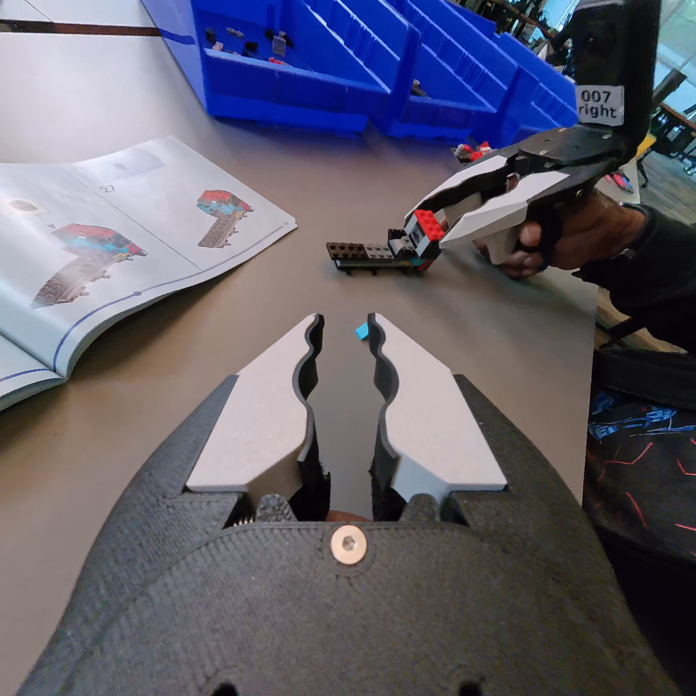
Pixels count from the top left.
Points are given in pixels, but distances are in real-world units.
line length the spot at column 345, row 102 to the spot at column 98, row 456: 37.6 centimetres
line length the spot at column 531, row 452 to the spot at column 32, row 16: 50.7 centimetres
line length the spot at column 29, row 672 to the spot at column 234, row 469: 11.3 centimetres
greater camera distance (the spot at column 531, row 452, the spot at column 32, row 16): The spot at column 32, row 16
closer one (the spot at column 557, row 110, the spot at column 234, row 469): The spot at column 234, row 469
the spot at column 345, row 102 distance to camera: 31.2 centimetres
